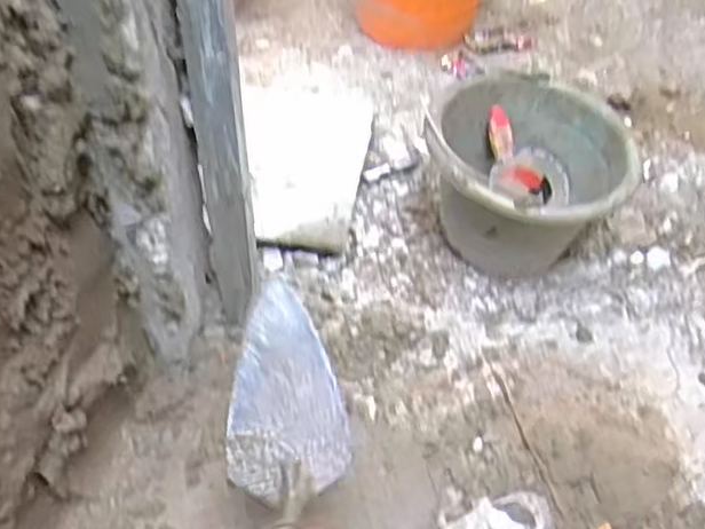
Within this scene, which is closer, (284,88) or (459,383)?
(459,383)

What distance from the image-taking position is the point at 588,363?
0.822 meters

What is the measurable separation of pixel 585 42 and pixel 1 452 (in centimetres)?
111.9

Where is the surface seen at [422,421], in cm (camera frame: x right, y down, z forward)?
(7.1, 16.0, 77.4)

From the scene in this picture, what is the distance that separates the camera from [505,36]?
1298 mm

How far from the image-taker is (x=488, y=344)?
2.750ft

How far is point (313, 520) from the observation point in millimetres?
667

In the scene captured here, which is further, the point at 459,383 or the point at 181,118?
the point at 459,383

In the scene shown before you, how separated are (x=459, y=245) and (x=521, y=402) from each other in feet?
0.760

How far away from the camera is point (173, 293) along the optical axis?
0.694m

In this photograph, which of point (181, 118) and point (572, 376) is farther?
point (572, 376)

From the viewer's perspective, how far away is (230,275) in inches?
30.18

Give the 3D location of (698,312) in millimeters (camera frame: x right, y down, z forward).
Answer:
(406, 56, 896)

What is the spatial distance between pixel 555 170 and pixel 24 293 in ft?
1.880

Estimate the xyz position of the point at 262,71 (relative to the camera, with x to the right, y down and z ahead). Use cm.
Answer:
(-14.2, -30.5, 120.7)

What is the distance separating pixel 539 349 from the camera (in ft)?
2.731

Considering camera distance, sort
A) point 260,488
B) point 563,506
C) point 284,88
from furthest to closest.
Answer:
point 284,88 > point 563,506 > point 260,488

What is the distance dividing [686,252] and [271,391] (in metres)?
0.623

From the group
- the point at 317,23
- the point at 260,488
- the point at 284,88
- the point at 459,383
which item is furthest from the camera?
the point at 317,23

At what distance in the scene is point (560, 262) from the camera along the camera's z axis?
94.1 cm

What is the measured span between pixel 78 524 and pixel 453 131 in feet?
1.983

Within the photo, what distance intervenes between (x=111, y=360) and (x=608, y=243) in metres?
0.625

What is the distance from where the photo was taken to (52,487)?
606mm
